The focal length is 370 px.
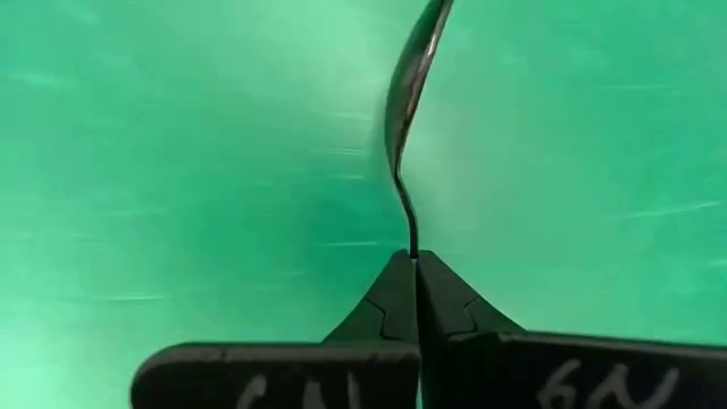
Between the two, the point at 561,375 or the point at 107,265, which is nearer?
the point at 561,375

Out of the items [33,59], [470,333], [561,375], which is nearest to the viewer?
[561,375]

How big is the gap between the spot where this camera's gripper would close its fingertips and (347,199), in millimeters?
32

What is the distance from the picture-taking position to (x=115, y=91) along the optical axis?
0.382 ft

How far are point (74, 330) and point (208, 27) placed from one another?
11.0 cm

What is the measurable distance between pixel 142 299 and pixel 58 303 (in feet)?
0.089

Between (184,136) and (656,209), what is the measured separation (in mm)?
172

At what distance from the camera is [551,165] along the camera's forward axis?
0.432 feet

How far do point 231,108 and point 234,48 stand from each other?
0.064 ft

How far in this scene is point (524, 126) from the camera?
129 mm

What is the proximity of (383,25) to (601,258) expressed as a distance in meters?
0.116

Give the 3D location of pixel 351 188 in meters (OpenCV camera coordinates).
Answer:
(-0.005, -0.006, 0.126)

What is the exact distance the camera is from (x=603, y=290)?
0.452ft

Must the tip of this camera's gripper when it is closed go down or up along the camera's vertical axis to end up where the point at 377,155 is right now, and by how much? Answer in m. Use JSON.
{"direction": "up", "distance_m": 0.036}

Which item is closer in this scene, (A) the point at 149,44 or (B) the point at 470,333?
(B) the point at 470,333

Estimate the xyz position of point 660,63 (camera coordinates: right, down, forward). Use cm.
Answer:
(10.7, -5.2, 13.2)

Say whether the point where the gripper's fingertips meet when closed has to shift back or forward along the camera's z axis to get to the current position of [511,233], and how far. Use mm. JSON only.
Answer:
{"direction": "forward", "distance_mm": 23}

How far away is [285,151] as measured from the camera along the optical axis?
12.3 cm

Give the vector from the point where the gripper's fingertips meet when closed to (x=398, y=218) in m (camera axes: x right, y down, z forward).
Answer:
(0.001, -0.014, 0.019)

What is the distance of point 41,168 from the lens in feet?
0.382

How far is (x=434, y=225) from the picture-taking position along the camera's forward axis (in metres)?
0.130

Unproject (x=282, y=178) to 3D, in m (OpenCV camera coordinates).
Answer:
(-0.028, -0.009, 0.124)

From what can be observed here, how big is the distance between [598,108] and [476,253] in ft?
0.225

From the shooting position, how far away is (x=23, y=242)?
118 mm

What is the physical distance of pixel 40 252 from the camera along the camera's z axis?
4.67 inches

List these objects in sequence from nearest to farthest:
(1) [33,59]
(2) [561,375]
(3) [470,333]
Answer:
(2) [561,375] → (3) [470,333] → (1) [33,59]

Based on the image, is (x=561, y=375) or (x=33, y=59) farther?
(x=33, y=59)
